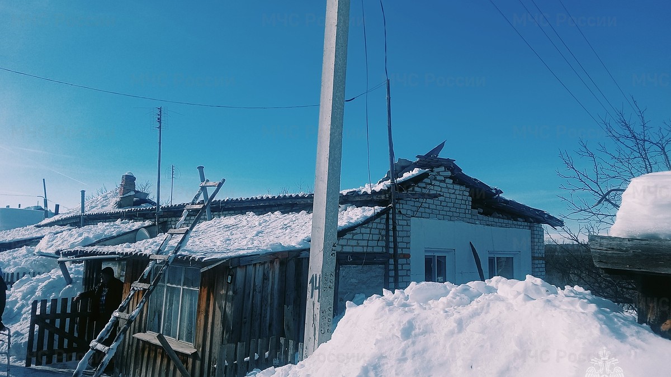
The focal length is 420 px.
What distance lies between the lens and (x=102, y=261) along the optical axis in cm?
1043

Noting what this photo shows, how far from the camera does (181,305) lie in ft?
24.1

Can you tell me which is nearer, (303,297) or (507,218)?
(303,297)

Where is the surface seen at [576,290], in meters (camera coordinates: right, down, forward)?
(2.10, 0.89, 3.67)

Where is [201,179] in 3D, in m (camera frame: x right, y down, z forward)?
(-2.26, -0.15, 7.12)

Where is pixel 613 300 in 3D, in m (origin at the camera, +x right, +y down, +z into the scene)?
(4.22, 1.70, 6.39)

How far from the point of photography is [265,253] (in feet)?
21.7

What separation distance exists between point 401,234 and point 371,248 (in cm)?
87

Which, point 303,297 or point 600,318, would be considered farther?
point 303,297

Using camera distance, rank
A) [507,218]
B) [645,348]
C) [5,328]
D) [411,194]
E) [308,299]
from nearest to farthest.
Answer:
[645,348] → [308,299] → [5,328] → [411,194] → [507,218]

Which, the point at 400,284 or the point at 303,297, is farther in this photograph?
the point at 400,284

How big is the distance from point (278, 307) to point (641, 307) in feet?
17.6

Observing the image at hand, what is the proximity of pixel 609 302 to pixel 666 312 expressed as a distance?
682 mm

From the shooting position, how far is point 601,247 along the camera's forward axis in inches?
107

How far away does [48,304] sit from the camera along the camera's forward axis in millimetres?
11688

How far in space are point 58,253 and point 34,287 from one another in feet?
10.6

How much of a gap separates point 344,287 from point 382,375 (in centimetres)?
692

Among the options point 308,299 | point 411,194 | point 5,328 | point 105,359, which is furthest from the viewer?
point 411,194

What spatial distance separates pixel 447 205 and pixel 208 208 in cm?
609

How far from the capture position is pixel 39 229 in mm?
20828

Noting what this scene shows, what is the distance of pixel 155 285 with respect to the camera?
604 centimetres

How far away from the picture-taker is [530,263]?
12633 mm

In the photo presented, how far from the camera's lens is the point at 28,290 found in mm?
12219
